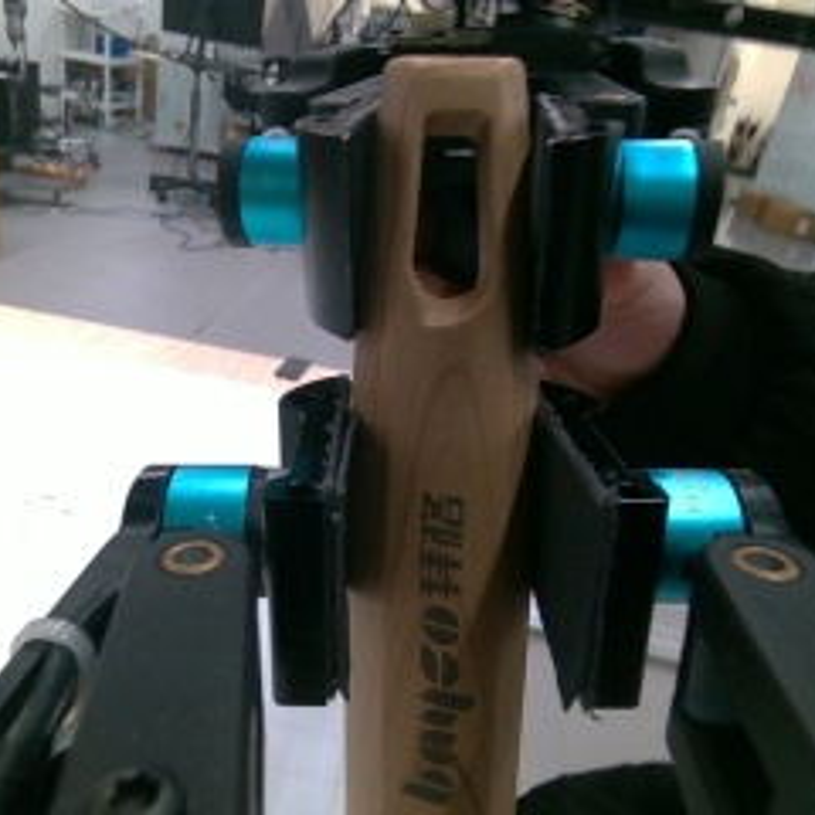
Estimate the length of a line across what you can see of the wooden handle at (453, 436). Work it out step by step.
Physical size ≈ 1.9 cm
Edge pixels: (359, 434), (525, 439)
Size in the image = √((525 − 359)² + (439 − 434)²) = 166 px
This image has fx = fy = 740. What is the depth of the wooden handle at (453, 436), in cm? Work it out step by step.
Depth = focal length × physical size / size in the image = 740 × 1.9 / 166 = 8.5 cm
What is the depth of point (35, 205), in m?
3.309
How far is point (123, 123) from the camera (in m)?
4.939
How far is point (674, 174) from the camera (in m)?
0.085
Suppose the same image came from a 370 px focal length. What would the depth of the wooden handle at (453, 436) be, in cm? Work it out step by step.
Depth = focal length × physical size / size in the image = 370 × 1.9 / 166 = 4.2 cm
